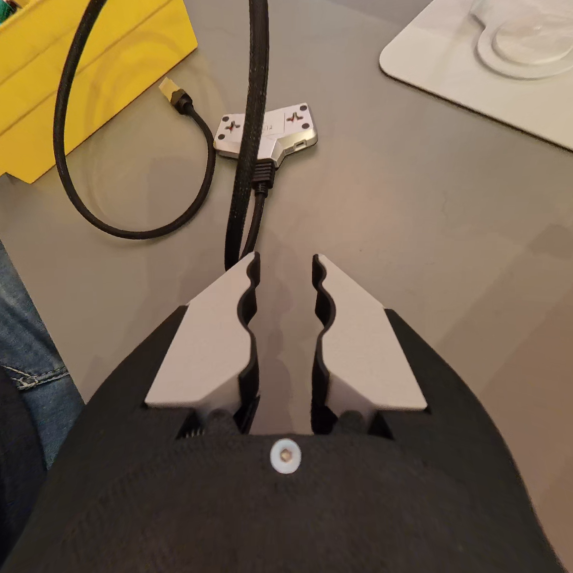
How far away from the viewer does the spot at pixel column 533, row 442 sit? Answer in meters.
Depth: 0.153 meters.
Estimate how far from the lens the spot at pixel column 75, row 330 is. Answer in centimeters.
Close to 22.5 centimeters.
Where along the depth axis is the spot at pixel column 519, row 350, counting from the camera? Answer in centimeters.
I'd estimate 16.8 centimeters.
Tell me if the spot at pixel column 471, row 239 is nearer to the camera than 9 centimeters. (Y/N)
N
